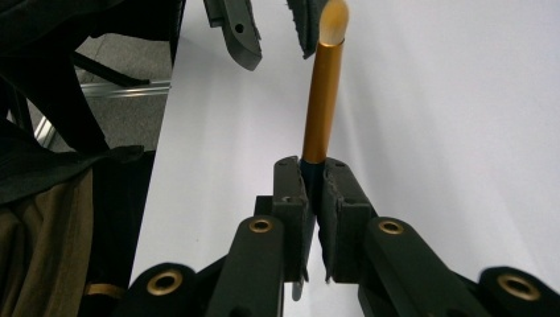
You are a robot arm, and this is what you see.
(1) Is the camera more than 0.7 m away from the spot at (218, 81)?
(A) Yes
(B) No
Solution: B
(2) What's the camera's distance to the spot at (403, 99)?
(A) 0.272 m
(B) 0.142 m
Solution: A
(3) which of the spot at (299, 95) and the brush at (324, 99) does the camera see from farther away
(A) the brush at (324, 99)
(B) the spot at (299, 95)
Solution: B
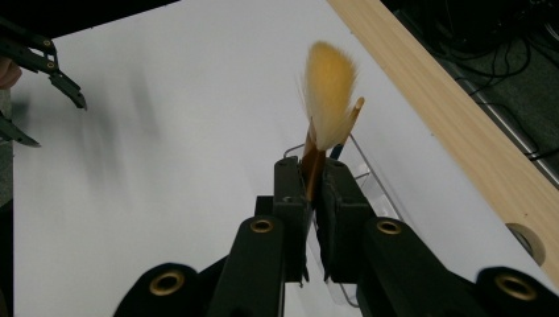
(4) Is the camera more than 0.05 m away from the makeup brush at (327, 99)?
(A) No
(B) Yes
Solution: B
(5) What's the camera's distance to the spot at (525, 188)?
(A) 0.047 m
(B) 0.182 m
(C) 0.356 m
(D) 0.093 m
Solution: C
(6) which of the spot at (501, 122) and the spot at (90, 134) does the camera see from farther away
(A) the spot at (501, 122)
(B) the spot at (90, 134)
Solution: A
